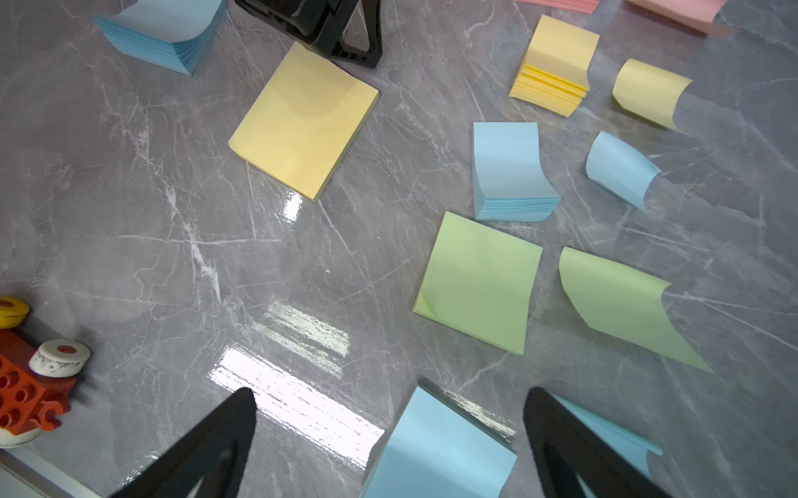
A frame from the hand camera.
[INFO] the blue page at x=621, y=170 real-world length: 5.2 centimeters.
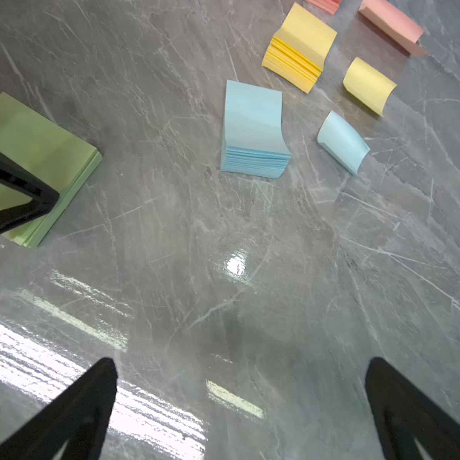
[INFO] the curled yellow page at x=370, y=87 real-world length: 5.2 centimeters.
